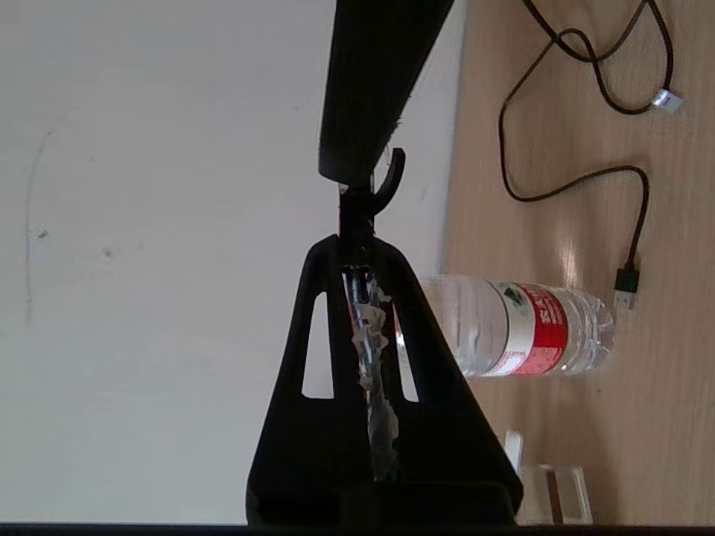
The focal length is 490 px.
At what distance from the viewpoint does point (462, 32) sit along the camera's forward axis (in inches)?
22.06

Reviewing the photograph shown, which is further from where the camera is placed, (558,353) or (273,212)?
(273,212)

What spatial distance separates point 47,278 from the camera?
360mm

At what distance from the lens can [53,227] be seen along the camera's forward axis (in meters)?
0.361

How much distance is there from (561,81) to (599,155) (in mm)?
84

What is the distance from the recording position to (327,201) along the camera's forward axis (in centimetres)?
47.7

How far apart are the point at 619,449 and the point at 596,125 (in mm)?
254

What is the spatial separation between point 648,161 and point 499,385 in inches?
8.89

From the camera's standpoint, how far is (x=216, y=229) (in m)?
0.424

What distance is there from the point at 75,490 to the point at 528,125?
0.510 metres

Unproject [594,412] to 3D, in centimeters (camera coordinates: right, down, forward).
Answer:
(18.3, 11.2, 39.3)

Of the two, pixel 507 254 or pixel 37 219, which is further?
pixel 507 254

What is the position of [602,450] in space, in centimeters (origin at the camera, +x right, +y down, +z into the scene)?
(18.5, 13.9, 38.4)

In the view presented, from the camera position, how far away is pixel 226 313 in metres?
0.430

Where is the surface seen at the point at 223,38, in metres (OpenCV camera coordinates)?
(-0.119, -0.204, 0.423)

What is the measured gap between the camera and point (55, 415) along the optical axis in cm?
36.3

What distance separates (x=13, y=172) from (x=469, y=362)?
1.174 ft

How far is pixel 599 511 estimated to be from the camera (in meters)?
0.380

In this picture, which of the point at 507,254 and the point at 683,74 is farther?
the point at 507,254

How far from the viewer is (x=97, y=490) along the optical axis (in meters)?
0.379

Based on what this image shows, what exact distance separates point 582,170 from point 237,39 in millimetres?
319
